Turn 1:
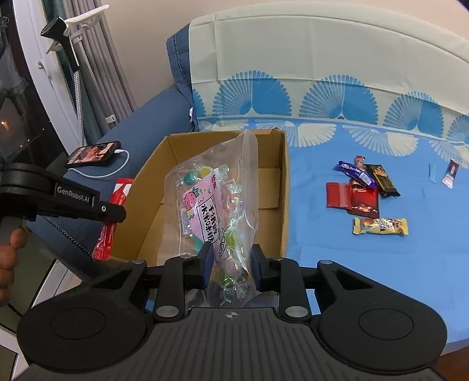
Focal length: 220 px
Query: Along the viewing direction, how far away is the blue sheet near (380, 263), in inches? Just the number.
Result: 12.6
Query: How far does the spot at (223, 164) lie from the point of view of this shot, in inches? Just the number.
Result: 6.7
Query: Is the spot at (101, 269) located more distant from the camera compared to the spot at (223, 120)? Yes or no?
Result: No
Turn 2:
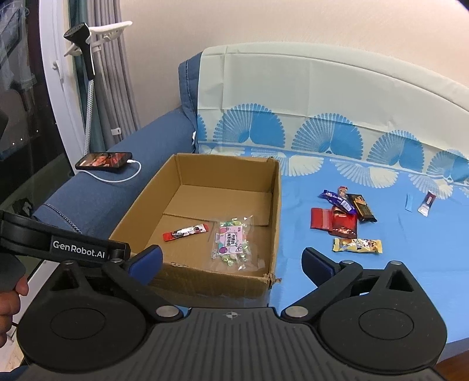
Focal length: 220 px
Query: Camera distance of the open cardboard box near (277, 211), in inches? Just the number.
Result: 15.1
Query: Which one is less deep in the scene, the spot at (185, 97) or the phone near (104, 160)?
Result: phone near (104, 160)
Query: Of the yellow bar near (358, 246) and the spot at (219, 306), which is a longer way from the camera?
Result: yellow bar near (358, 246)
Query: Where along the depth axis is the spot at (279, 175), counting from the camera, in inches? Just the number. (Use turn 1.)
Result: 19.4
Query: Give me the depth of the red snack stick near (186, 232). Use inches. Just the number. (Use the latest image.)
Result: 18.8
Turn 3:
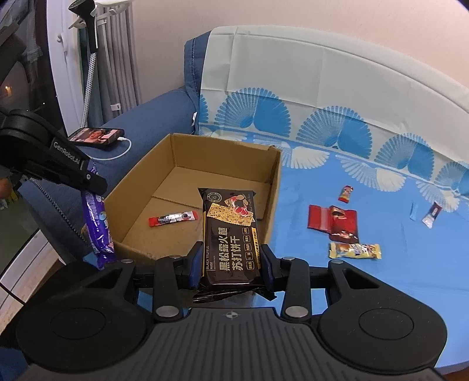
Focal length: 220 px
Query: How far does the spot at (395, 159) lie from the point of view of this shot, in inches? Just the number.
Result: 24.6
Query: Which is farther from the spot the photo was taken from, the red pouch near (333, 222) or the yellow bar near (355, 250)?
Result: red pouch
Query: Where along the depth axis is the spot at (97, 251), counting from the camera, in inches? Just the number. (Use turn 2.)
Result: 4.3
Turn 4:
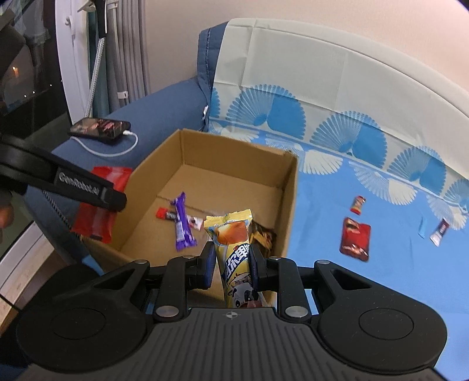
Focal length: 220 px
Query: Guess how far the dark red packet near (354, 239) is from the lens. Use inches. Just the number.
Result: 17.4
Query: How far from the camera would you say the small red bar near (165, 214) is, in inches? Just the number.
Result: 16.9
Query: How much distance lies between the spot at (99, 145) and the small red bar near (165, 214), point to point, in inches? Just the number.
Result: 8.1
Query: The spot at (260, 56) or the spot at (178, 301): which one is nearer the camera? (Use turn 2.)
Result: spot at (178, 301)
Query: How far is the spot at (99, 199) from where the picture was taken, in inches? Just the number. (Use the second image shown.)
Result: 16.4
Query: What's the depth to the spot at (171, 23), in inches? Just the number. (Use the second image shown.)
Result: 30.2
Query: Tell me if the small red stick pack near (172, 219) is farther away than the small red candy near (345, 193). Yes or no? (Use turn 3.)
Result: No
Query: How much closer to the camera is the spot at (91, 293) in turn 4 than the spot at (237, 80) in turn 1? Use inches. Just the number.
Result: 23.4
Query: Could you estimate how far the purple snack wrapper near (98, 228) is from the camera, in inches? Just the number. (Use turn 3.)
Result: 7.8
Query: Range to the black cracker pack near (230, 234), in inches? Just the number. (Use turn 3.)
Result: 5.8
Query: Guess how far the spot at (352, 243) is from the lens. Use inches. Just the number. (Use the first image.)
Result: 14.3
